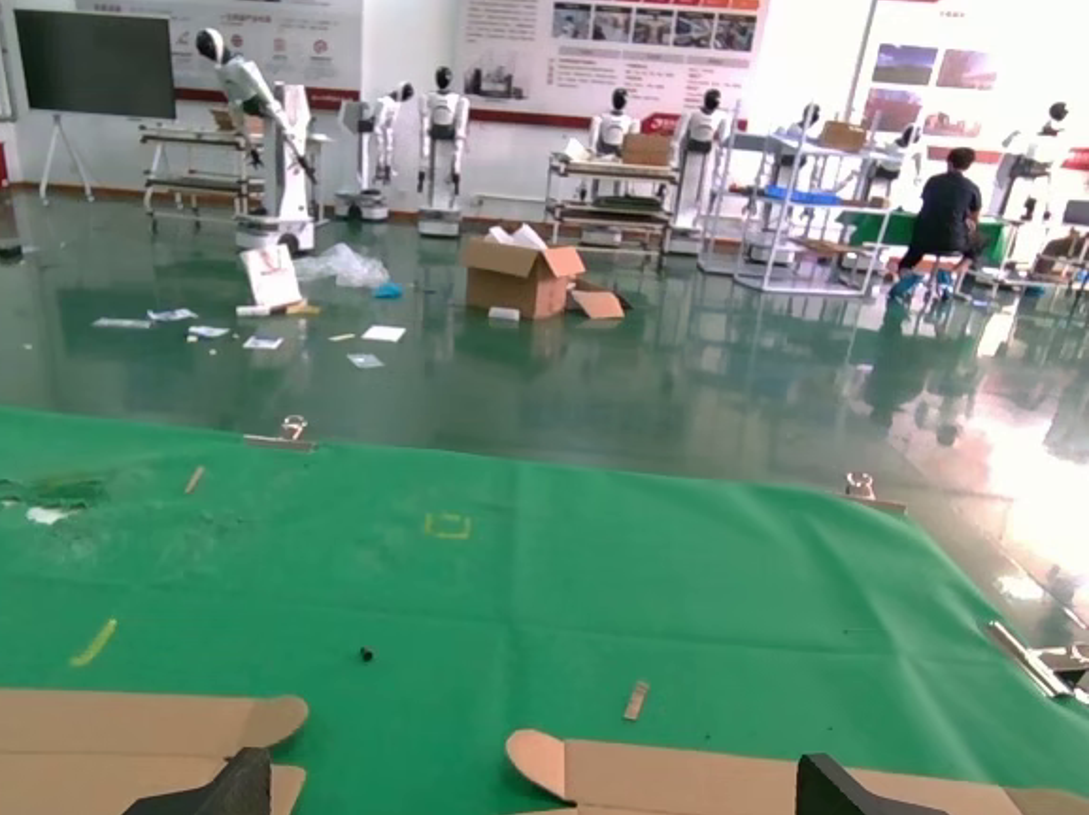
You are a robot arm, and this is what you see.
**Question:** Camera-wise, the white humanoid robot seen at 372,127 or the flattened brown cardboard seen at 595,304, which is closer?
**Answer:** The flattened brown cardboard.

